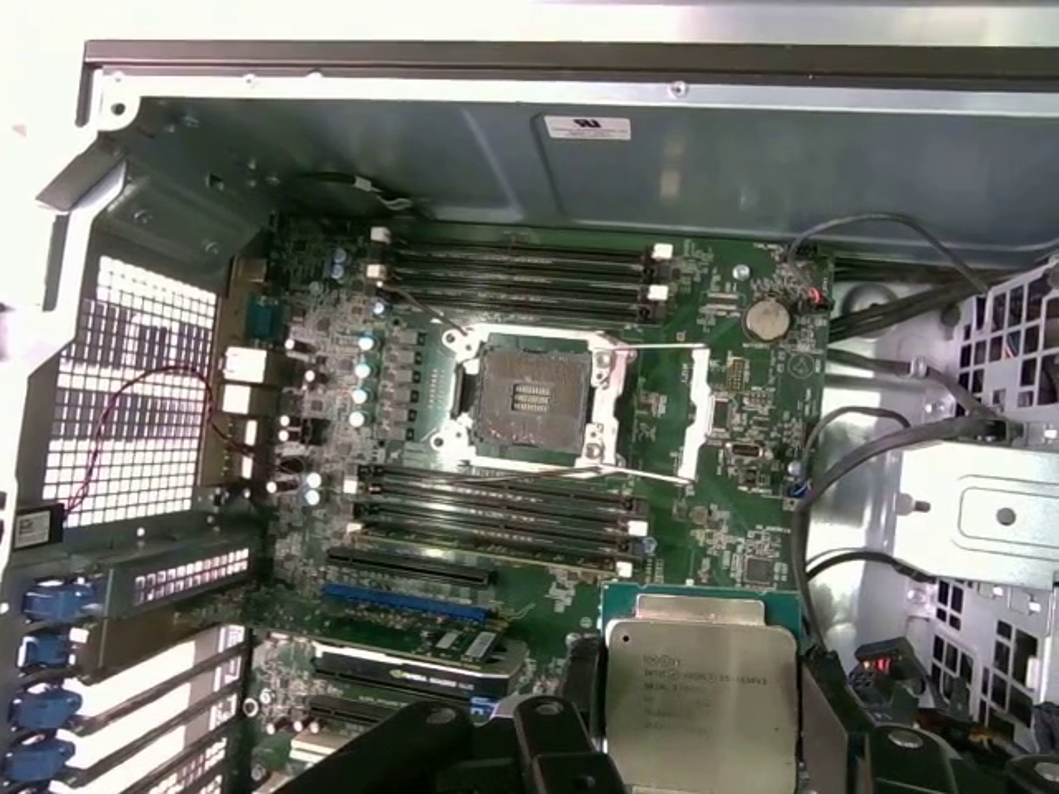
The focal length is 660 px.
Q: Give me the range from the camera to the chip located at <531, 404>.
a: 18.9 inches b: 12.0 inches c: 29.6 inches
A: b
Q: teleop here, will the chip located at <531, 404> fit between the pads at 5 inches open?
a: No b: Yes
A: b
